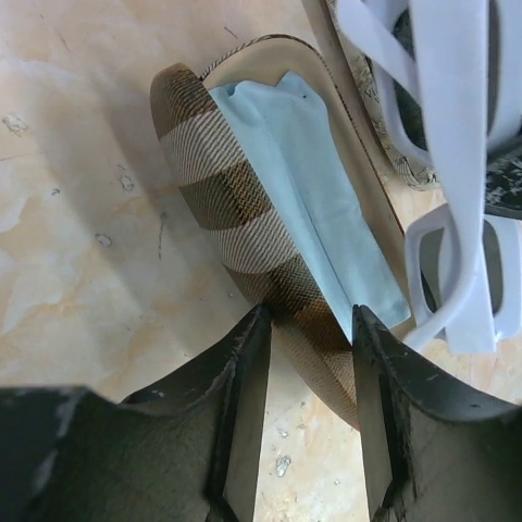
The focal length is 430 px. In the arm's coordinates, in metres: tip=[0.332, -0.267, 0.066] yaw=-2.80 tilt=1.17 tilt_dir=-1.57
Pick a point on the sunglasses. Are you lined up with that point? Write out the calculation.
Sunglasses: at (461, 163)
Spot straight below the gripper: (311, 316)
Error right in the image ≈ 0.015 m
Error up in the image ≈ 0.042 m
Image right, in the arm's axes = (cos(yaw), sin(yaw)) = (cos(-2.80), sin(-2.80)) = (-0.942, -0.335)
Image up, in the arm's axes = (-sin(yaw), cos(yaw)) = (0.335, -0.942)
Move = error right * image right + error up * image up = 0.015 * (-0.942, -0.335) + 0.042 * (0.335, -0.942) = (0.000, -0.045) m
Target = tip + move = (0.332, -0.267) + (0.000, -0.045) = (0.332, -0.312) m
Distance to move = sqrt(0.000^2 + (-0.045)^2) = 0.045 m
Lined up (within 0.02 m)? 0.045 >= 0.02, so no
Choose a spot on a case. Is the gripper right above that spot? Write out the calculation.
Case: at (222, 185)
Spot straight below the gripper: (311, 316)
Error right in the image ≈ -0.042 m
Error up in the image ≈ 0.035 m
Image right, in the arm's axes = (cos(yaw), sin(yaw)) = (cos(-2.80), sin(-2.80)) = (-0.942, -0.335)
Image up, in the arm's axes = (-sin(yaw), cos(yaw)) = (0.335, -0.942)
Move = error right * image right + error up * image up = -0.042 * (-0.942, -0.335) + 0.035 * (0.335, -0.942) = (0.051, -0.019) m
Target = tip + move = (0.332, -0.267) + (0.051, -0.019) = (0.383, -0.286) m
Distance to move = sqrt(0.051^2 + (-0.019)^2) = 0.054 m
Lined up (within 0.02 m)? 0.054 >= 0.02, so no
